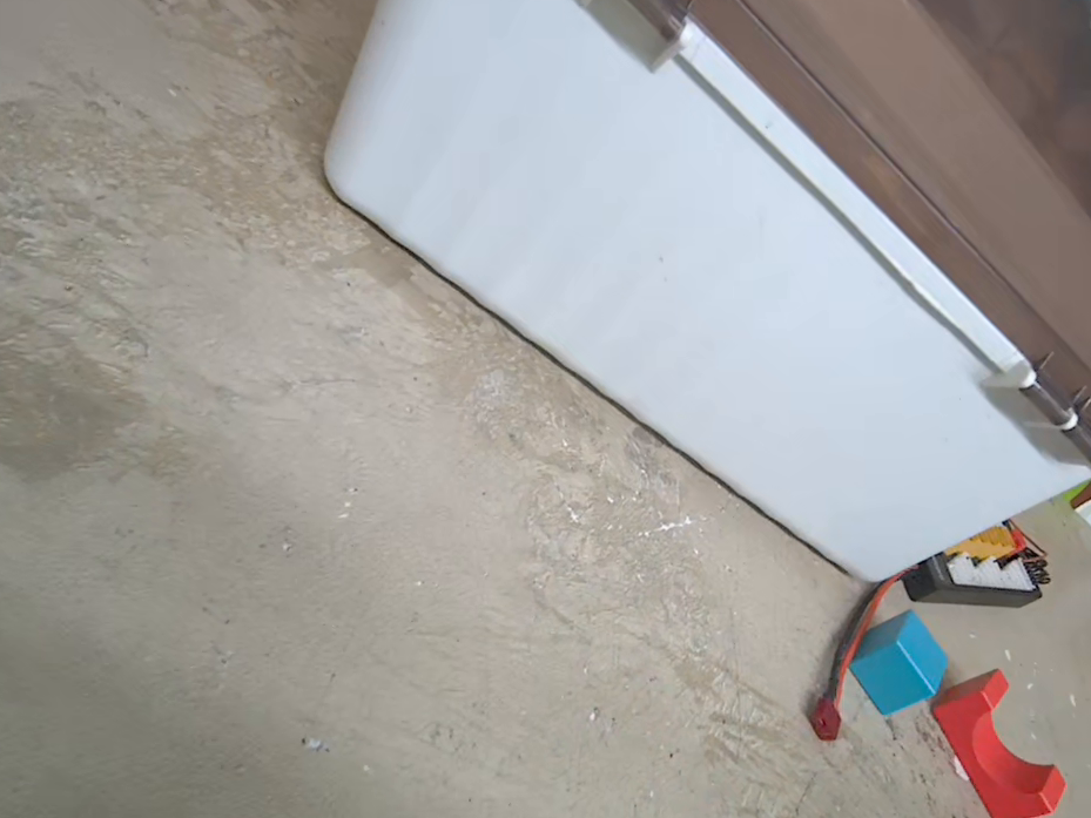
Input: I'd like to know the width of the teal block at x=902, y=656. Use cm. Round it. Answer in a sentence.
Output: In reality, the teal block at x=902, y=656 is 4 cm wide.
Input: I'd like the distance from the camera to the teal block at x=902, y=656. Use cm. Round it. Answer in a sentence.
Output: The teal block at x=902, y=656 appears at a camera distance of 36 cm.
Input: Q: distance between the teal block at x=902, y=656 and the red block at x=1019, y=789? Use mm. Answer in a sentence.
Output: The red block at x=1019, y=789 lies at a distance from the teal block at x=902, y=656 of about 95 mm.
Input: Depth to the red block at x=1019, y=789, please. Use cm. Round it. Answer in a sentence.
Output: In camera coordinates, the red block at x=1019, y=789 has a depth of 38 cm.
